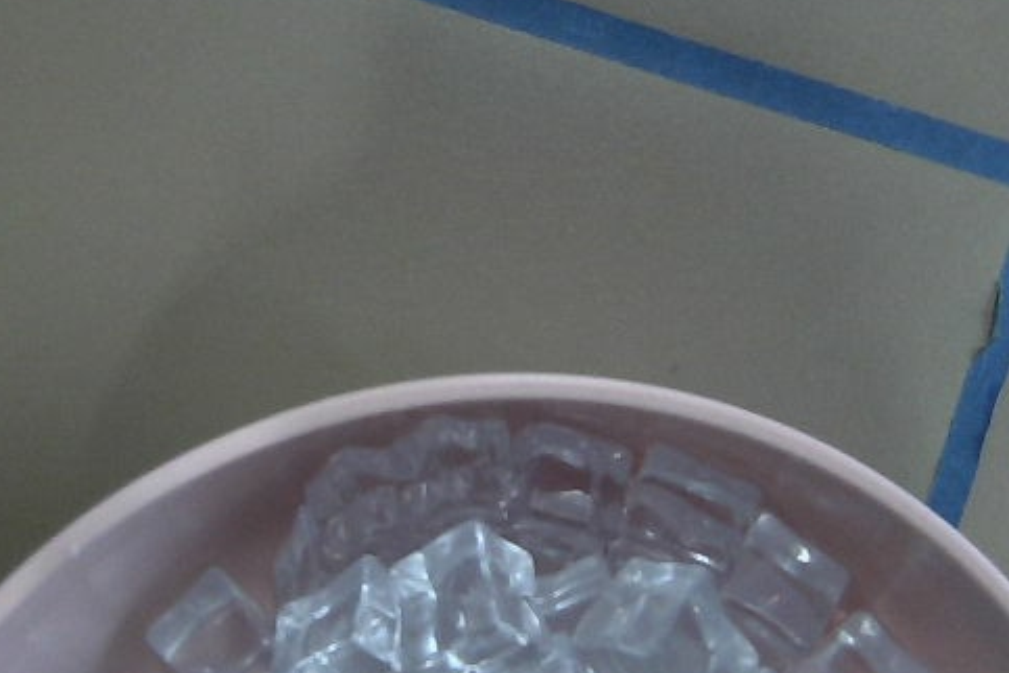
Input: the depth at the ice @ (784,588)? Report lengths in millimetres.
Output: roughly 185 mm
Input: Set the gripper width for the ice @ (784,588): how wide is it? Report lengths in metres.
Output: roughly 0.02 m
